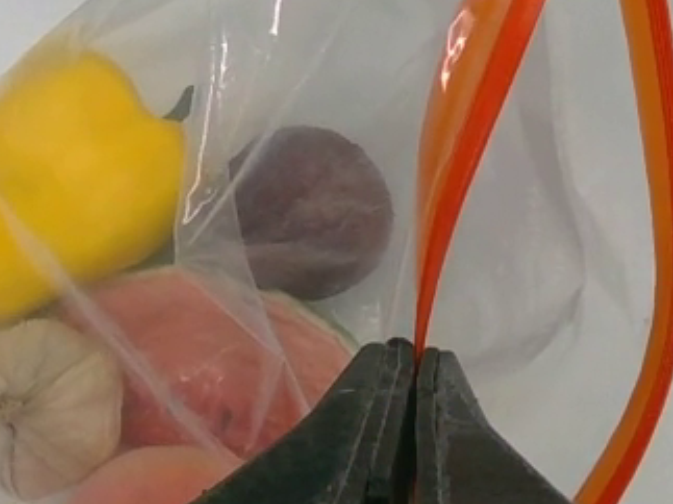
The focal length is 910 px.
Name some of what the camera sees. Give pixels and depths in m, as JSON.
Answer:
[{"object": "garlic bulb", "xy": [34, 409], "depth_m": 0.288}, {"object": "yellow pepper", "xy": [40, 175], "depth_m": 0.285}]

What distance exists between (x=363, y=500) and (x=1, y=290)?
0.741 ft

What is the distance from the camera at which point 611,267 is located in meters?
0.34

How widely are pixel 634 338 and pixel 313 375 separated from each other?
13.5cm

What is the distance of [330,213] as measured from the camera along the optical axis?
29.9 centimetres

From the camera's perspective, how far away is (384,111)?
0.33 metres

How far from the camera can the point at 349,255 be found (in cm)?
29.7

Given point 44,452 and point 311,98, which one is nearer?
point 44,452

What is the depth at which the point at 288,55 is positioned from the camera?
34.4 centimetres

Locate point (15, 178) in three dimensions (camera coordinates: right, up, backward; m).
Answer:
(-0.096, 0.022, -0.286)

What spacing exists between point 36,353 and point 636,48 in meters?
0.27

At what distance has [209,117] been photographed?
32.2 centimetres

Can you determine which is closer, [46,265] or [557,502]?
[557,502]

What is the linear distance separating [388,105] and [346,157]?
31 mm

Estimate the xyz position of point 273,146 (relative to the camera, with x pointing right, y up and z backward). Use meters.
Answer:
(-0.020, 0.036, -0.314)

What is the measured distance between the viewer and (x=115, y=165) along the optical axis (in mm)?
289

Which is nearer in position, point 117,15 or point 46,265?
point 46,265

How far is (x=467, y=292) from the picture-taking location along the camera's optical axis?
33.1 centimetres
